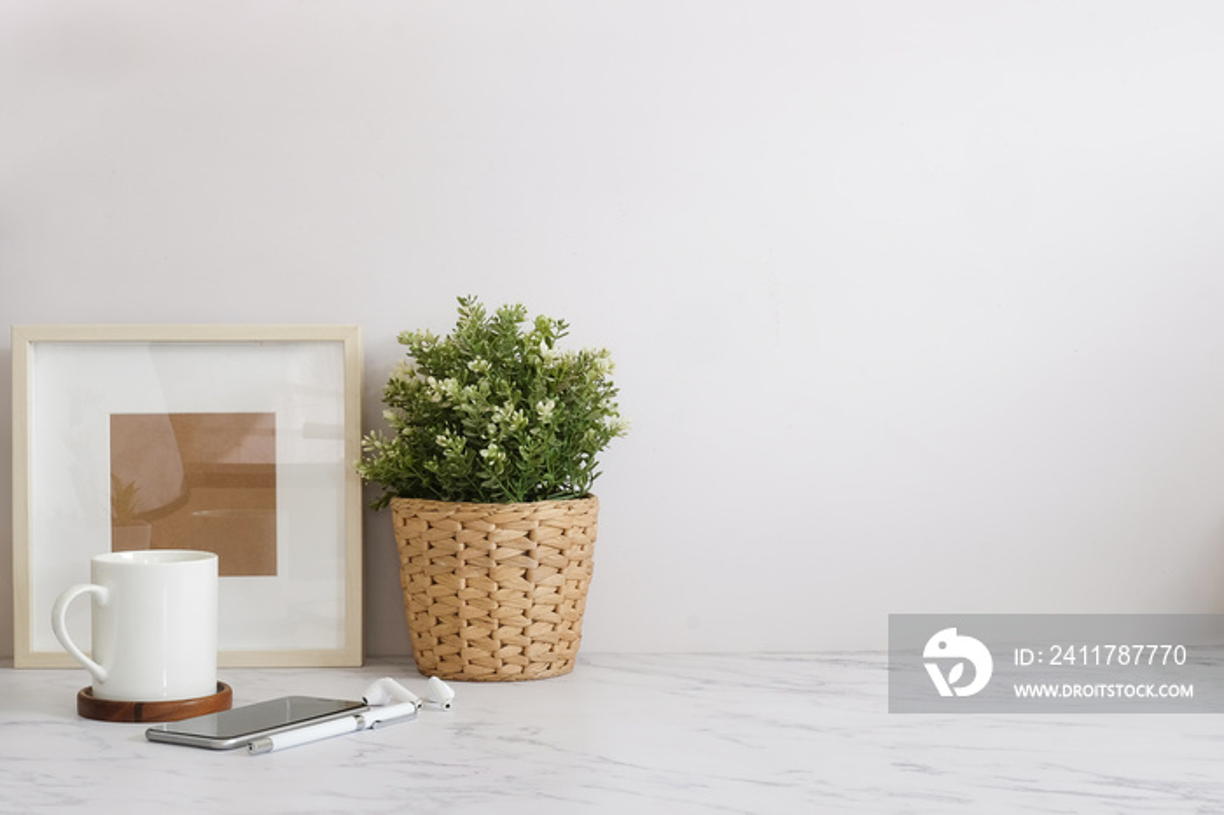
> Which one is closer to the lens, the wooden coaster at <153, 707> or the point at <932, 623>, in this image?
The wooden coaster at <153, 707>
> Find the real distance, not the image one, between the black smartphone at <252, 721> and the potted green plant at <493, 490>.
24.3 centimeters
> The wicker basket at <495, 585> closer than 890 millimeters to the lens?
Nope
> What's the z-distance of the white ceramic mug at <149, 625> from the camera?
121.7 centimeters
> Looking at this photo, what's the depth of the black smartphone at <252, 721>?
118.0 centimeters
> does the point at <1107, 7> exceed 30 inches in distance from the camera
Yep
